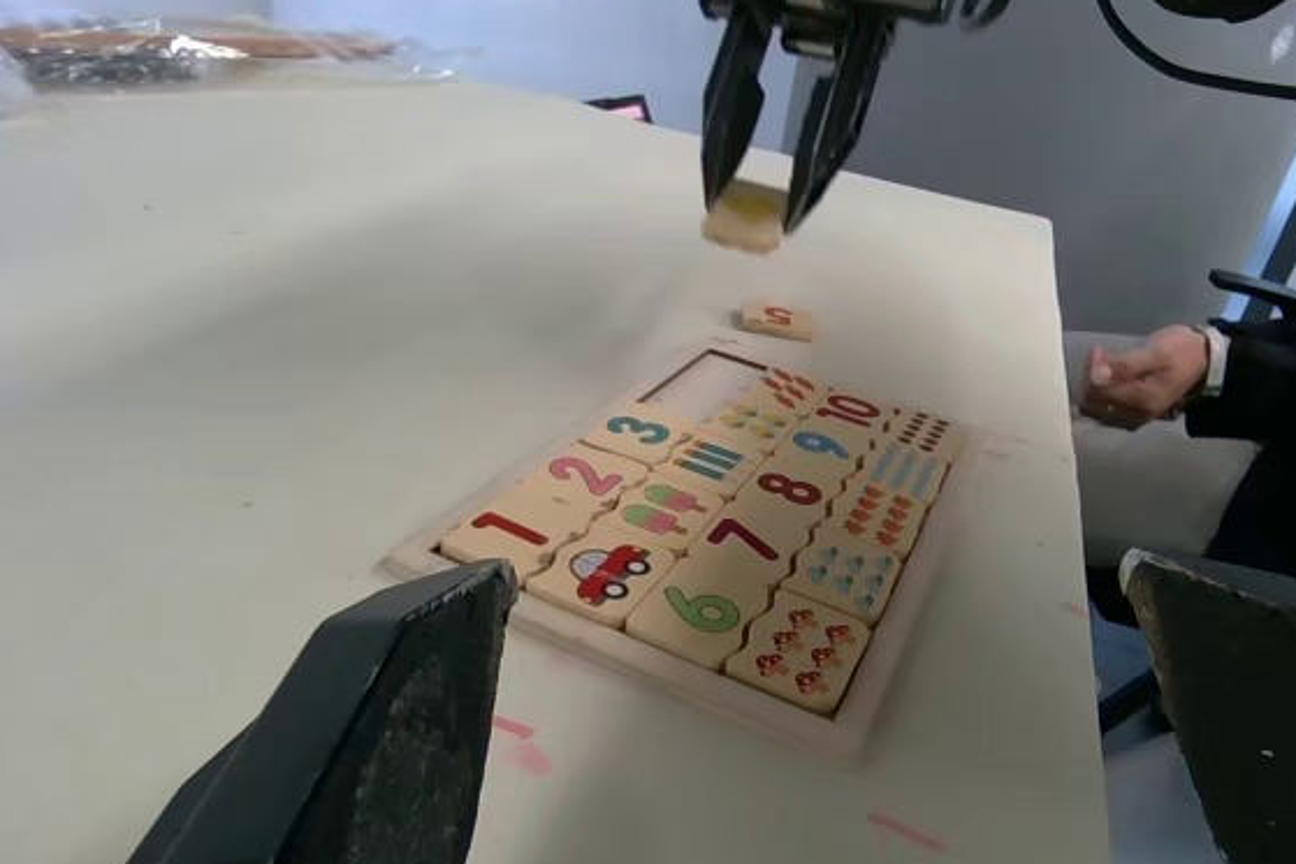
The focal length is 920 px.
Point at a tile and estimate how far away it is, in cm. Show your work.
Location: (801, 654)
Endpoints: (749, 627), (853, 674)
Span in the image = √((853 − 749)² + (674 − 627)²) = 114 px
Physical span ≈ 2.9 cm
Distance = focal length × physical span ÷ span in the image = 920 × 2.9 ÷ 114 = 23.4 cm
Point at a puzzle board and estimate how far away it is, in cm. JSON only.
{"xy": [733, 536], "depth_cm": 27.0}
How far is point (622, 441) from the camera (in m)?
0.306
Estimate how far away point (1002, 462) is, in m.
0.359
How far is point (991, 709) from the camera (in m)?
0.233
